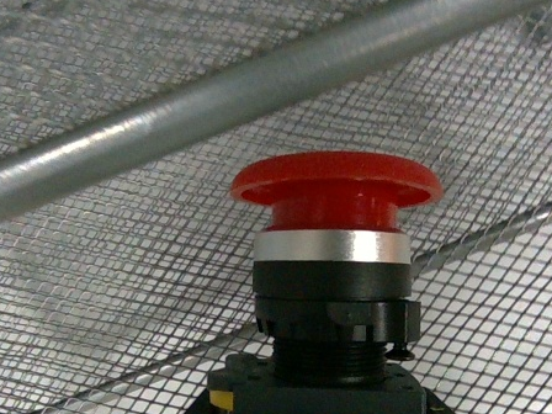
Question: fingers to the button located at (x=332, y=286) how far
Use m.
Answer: 0.031 m

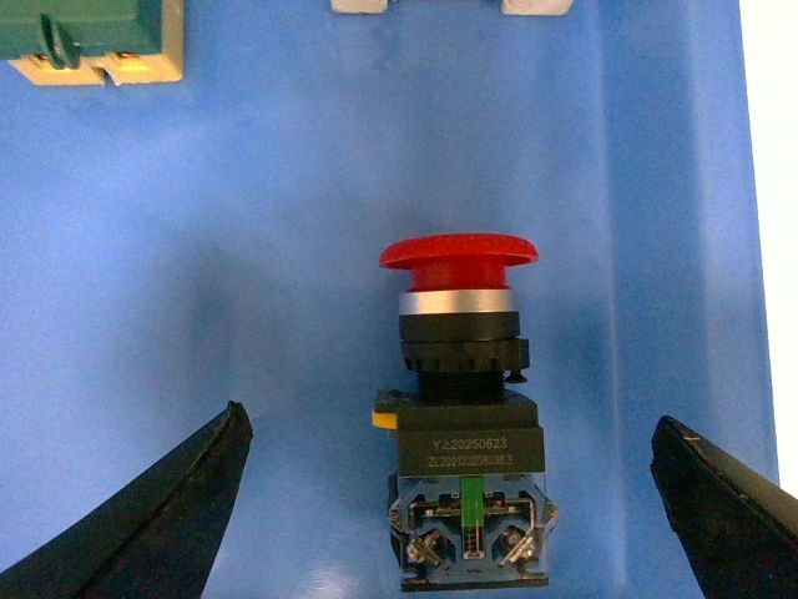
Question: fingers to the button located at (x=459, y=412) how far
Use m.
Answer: 0.007 m

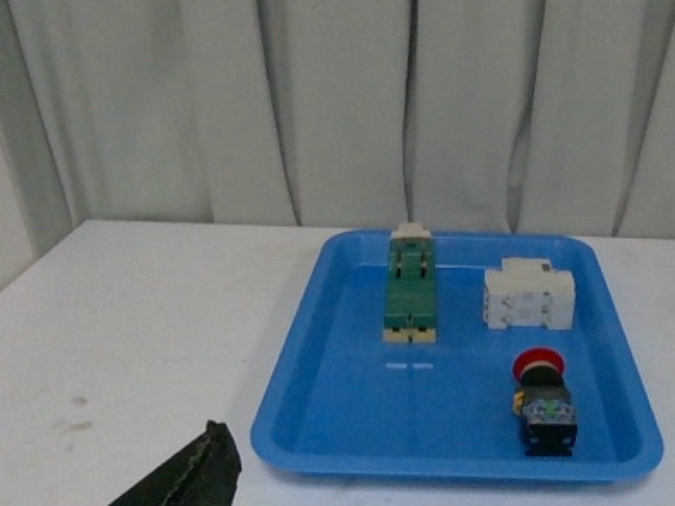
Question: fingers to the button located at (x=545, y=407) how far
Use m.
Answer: 0.365 m

